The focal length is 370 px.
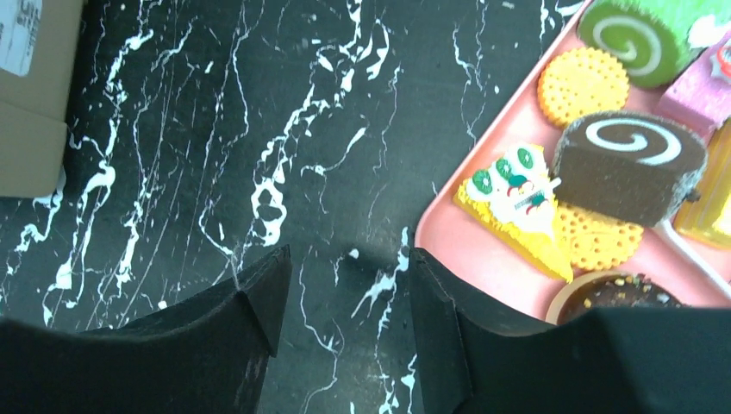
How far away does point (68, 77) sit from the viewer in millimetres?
257

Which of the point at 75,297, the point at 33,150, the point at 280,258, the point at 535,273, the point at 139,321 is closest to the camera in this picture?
the point at 139,321

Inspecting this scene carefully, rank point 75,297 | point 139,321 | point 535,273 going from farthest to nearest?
point 75,297 → point 535,273 → point 139,321

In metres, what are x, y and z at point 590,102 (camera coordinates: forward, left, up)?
(0.204, -0.124, 0.060)

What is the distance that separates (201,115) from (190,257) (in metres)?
0.097

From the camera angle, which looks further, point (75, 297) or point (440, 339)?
point (75, 297)

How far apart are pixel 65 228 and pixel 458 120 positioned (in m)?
0.283

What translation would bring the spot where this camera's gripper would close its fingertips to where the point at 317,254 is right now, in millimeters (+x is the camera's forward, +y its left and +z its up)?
(88, 23, -10)

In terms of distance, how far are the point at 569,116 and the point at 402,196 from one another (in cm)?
10.4

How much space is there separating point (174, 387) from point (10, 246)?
12.31 inches

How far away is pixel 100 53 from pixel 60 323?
196 mm

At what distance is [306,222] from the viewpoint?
0.240m

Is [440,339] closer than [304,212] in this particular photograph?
Yes

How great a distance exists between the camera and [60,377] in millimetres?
41

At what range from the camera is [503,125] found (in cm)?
22.1

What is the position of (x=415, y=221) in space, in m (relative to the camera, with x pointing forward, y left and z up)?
(0.229, -0.030, -0.006)

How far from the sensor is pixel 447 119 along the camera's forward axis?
23.1 cm

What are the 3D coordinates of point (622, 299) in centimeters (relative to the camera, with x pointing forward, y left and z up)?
(18.0, -12.5, -4.3)

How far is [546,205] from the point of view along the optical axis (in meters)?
0.179

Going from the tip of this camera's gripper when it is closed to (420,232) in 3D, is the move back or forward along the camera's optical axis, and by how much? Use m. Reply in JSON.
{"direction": "forward", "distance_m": 0.065}

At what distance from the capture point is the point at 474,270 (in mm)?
220

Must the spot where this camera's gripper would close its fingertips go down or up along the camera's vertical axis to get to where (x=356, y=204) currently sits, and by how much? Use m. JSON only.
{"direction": "up", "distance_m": 0.021}

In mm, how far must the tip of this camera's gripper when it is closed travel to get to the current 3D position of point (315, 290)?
95

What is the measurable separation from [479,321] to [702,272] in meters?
0.187

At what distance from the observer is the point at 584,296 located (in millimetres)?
185

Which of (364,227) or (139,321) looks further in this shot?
(364,227)

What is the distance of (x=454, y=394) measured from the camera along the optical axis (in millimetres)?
73
